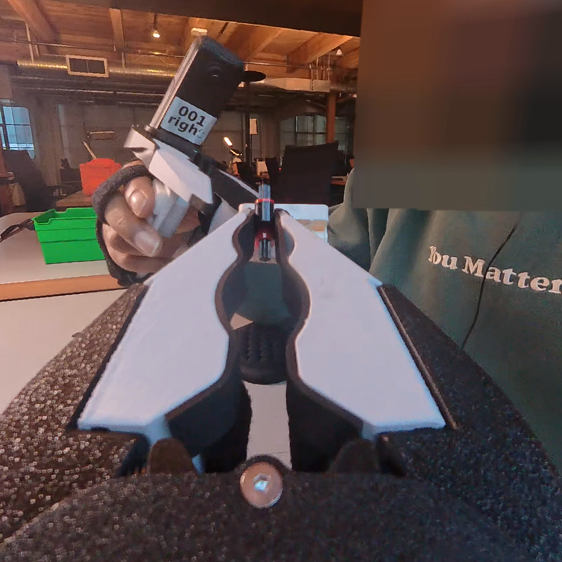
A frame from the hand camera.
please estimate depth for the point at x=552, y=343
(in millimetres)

267 mm

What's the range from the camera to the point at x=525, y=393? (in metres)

0.281 m

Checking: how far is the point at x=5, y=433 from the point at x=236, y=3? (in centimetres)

463.0 cm

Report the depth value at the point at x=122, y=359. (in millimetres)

76 mm

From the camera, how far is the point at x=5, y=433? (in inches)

2.5 in

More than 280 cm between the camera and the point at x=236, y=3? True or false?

true

